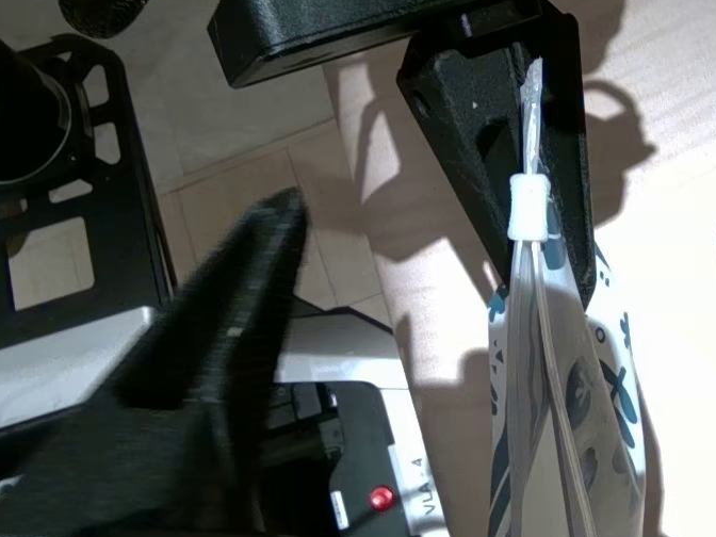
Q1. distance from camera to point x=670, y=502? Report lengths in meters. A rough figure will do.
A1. Approx. 0.27 m.

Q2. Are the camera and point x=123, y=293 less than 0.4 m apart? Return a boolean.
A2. False

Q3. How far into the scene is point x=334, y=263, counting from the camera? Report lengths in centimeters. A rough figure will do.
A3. Approx. 116 cm.

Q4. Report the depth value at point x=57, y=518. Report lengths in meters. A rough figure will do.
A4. Approx. 0.07 m.

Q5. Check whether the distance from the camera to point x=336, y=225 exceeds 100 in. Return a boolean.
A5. False

